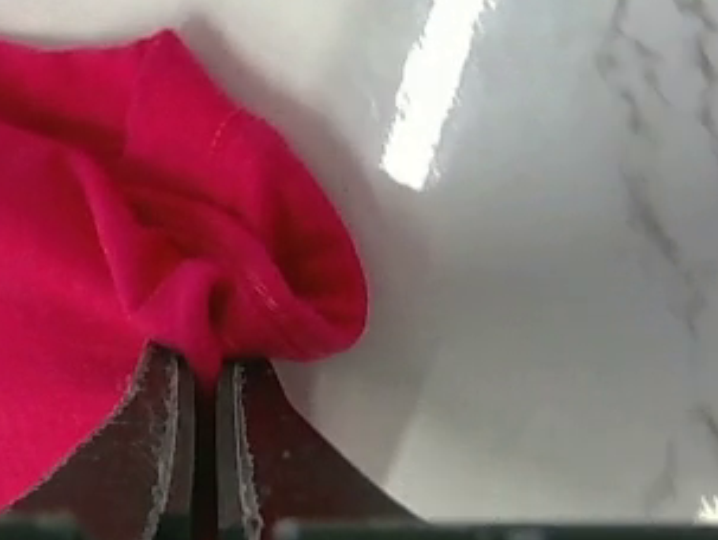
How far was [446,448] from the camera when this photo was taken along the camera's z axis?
0.148 meters

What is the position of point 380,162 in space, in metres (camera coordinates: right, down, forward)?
(0.003, -0.016, 0.135)

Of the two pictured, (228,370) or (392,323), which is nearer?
(228,370)

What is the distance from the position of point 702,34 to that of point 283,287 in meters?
0.062

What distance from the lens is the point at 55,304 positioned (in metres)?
0.158

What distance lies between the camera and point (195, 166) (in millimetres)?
143

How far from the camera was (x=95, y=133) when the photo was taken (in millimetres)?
154

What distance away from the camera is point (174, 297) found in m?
0.131

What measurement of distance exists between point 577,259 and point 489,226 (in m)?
0.012

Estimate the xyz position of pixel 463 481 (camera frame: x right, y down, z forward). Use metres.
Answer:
(0.016, 0.033, 0.148)

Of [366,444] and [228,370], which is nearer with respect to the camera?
[228,370]

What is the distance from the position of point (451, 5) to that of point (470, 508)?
0.077 meters

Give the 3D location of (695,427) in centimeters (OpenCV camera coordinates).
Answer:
(4.3, 2.0, 12.8)

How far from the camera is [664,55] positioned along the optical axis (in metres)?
0.113

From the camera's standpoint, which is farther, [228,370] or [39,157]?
[39,157]

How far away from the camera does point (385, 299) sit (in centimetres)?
14.3

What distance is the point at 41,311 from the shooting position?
0.528 ft

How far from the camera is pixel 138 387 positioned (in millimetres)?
115

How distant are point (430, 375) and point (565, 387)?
0.020 metres
